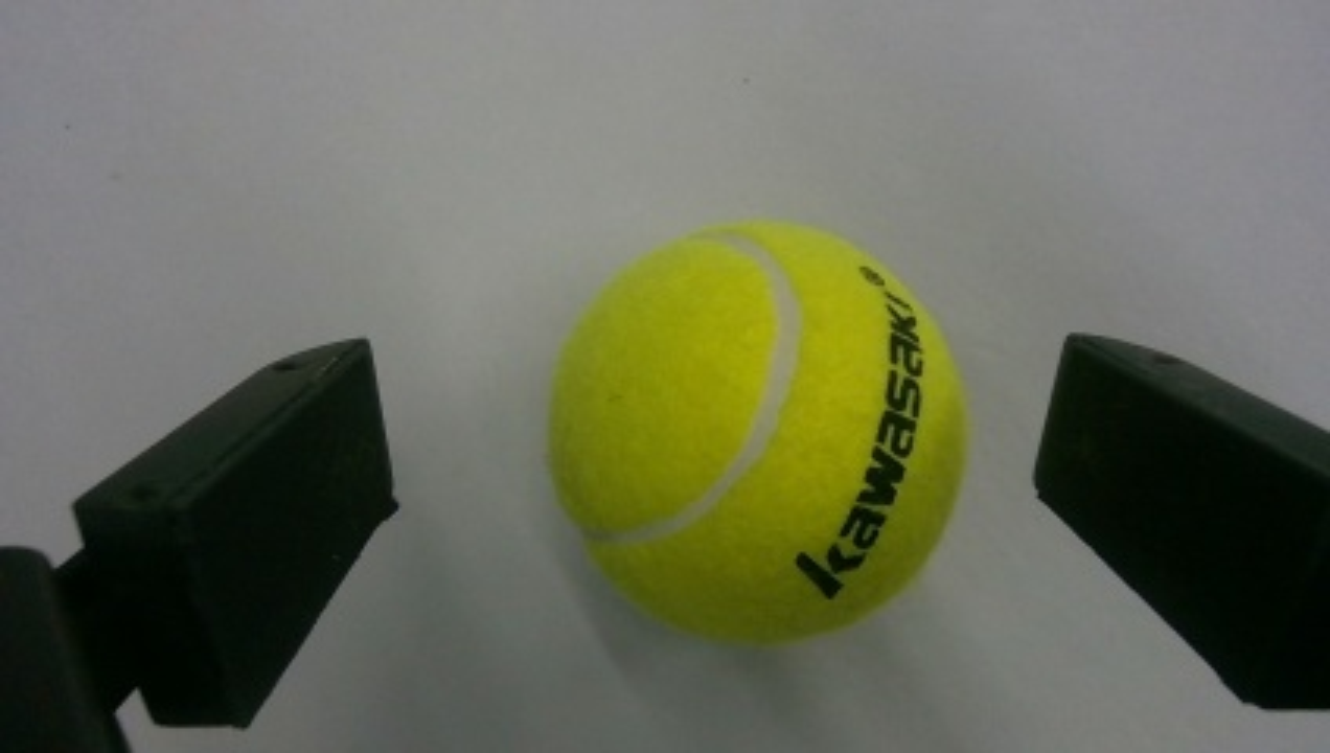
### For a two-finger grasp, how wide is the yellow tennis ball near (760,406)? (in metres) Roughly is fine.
Close to 0.06 metres.

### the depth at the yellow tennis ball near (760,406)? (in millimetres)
I'd estimate 83 millimetres.

